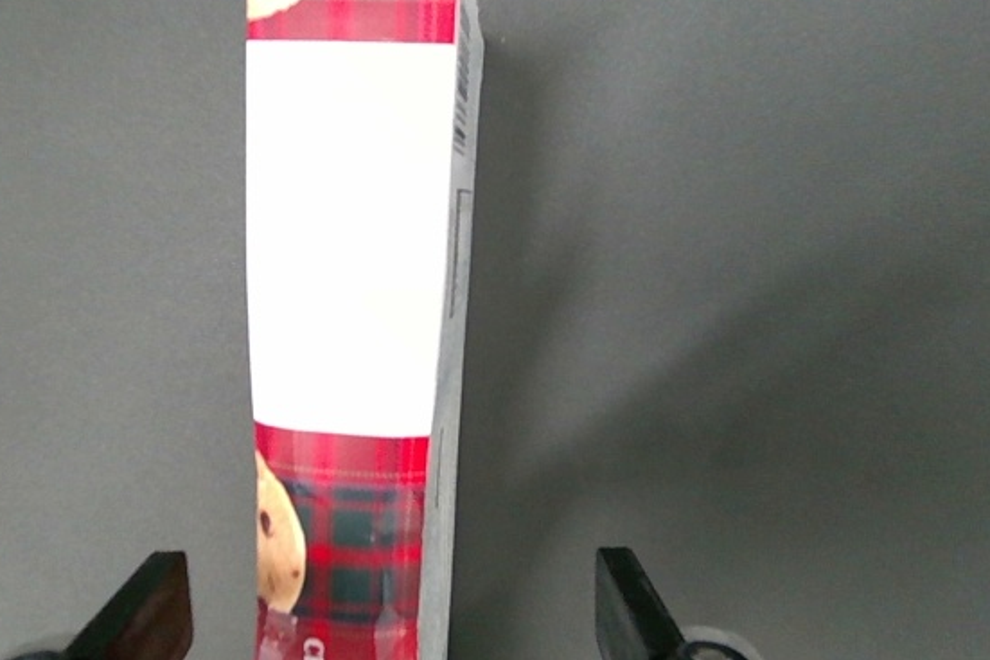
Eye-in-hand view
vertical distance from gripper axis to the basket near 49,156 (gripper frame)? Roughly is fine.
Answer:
The camera can't see the basket from here.
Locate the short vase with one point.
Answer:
The camera can't see the short vase from here.
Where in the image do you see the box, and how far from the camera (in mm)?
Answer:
345,247, 133 mm
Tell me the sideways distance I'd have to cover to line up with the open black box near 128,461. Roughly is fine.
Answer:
I can't tell, because I don't see any open black box.
